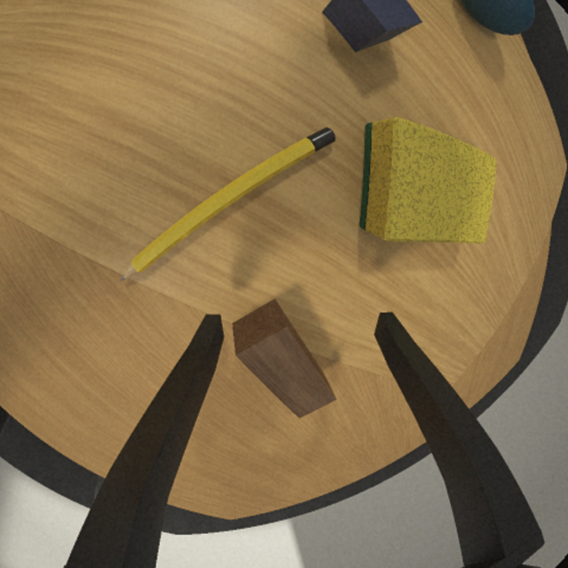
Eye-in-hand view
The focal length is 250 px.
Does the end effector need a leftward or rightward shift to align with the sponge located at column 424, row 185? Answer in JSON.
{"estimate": "right"}
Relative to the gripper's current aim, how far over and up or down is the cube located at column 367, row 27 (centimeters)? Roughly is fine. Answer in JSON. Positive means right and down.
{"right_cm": 3, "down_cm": -14}
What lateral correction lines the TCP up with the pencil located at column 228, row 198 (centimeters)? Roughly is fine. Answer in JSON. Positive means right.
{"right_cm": -3}
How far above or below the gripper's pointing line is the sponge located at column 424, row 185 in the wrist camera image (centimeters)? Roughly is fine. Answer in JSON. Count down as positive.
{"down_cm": -6}
